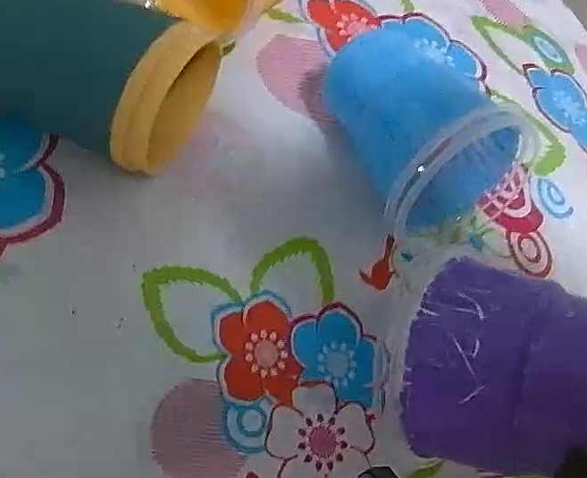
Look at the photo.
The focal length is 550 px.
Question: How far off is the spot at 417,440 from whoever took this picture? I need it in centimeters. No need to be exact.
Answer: Its depth is about 16 cm.

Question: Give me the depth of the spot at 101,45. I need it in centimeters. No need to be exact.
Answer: I'd say 18 cm.

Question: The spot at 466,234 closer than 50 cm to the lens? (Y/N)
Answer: Y.

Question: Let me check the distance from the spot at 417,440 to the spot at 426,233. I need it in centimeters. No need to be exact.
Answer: roughly 11 cm

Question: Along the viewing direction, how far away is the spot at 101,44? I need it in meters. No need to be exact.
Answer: Roughly 0.18 m.

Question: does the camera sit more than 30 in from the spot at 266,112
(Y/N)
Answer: N.

